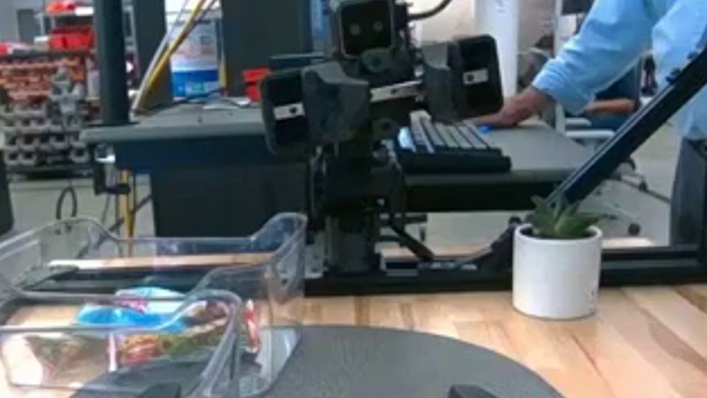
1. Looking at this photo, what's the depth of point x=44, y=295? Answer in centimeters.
That's 56.1 centimeters.
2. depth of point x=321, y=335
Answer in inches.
20.2 inches.
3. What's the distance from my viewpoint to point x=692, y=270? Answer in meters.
Roughly 0.694 meters from the viewpoint.
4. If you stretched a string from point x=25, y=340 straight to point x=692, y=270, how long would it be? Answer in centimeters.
roughly 57.1 centimeters
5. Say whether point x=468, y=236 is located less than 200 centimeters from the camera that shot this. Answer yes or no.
Yes
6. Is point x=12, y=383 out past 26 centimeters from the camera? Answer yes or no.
Yes
